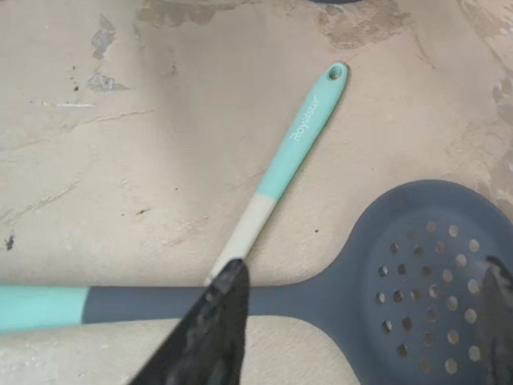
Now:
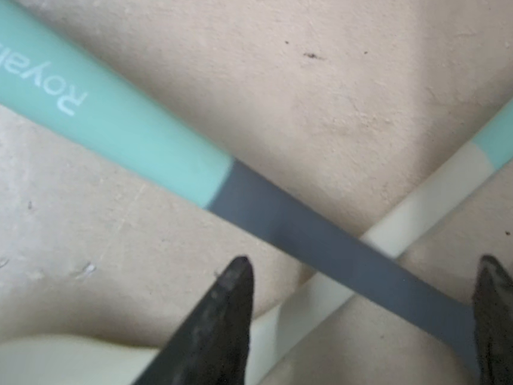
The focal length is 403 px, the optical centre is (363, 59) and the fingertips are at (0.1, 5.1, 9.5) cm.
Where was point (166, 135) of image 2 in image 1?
[44, 296]
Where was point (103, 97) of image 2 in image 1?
out of view
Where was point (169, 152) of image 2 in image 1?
[49, 304]
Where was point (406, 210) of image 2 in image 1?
[224, 255]
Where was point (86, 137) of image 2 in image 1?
out of view
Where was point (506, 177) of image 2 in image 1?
[300, 199]
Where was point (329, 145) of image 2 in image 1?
[172, 253]
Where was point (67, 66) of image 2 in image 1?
out of view
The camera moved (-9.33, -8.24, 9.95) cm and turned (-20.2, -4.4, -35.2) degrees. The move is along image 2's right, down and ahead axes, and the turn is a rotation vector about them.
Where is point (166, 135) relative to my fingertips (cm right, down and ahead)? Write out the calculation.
Same point in image 1: (44, 296)
Lens distortion: small, but non-square pixels can throw off triangulation
Depth ≈ 10.8 cm
Right of the camera = (x - centre x) · depth / focal length = (166 - 363) · 10.8 / 403 = -5.3 cm
Down from the camera = (y - centre y) · depth / focal length = (135 - 59) · 10.8 / 403 = 2.0 cm
From the fingertips = (right, down, depth) - fingertips = (-5.3, 2.0, 10.8) - (0.1, 5.1, 9.5) = (-5.4, -3.1, 1.3) cm
Between the fingers? no
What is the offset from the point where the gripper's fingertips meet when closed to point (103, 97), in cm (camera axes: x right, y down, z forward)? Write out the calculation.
Same point in image 1: out of view, so can't triangulate
Depth ≈ 10.4 cm
Right of the camera = (x - centre x) · depth / focal length = (103 - 363) · 10.4 / 403 = -6.7 cm
Down from the camera = (y - centre y) · depth / focal length = (97 - 59) · 10.4 / 403 = 1.0 cm
From the fingertips = (right, down, depth) - fingertips = (-6.7, 1.0, 10.4) - (0.1, 5.1, 9.5) = (-6.8, -4.1, 0.9) cm
Between the fingers? no
